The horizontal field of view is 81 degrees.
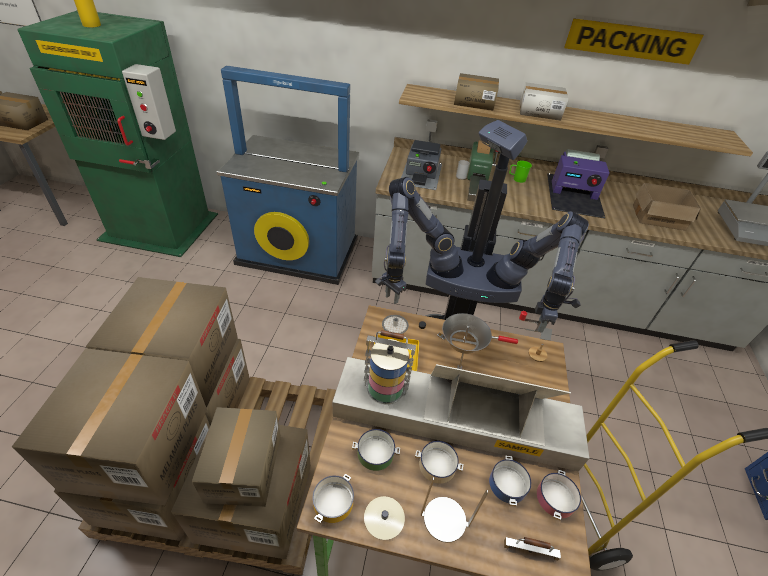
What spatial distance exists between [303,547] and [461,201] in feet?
6.64

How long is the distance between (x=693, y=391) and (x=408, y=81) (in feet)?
8.96

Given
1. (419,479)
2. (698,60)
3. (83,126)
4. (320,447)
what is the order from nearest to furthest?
(419,479) < (320,447) < (698,60) < (83,126)

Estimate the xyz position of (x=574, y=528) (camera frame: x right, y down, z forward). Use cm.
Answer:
(61.2, 77.3, 143.3)

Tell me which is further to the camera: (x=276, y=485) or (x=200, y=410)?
(x=200, y=410)

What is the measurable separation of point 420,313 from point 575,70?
181.6 centimetres

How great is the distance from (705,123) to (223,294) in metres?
2.98

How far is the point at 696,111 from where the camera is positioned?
8.834 feet

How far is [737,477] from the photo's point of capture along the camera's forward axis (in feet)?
8.11

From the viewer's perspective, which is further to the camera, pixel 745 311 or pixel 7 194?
pixel 7 194

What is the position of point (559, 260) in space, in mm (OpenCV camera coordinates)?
(644, -101, 1635)

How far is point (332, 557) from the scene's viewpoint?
205.0cm

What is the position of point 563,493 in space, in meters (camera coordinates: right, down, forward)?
(0.609, 0.697, 1.512)

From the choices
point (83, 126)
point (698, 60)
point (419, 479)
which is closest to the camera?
point (419, 479)

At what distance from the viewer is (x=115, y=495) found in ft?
5.55

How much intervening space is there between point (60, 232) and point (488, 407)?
3.69 metres

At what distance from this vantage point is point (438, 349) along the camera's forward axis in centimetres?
193.1

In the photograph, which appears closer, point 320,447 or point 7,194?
point 320,447

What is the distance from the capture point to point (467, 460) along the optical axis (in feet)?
5.16

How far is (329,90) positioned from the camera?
8.733 ft

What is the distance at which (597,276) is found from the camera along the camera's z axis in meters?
2.91

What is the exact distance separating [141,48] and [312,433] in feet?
8.30

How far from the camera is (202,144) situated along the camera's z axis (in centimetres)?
354.7
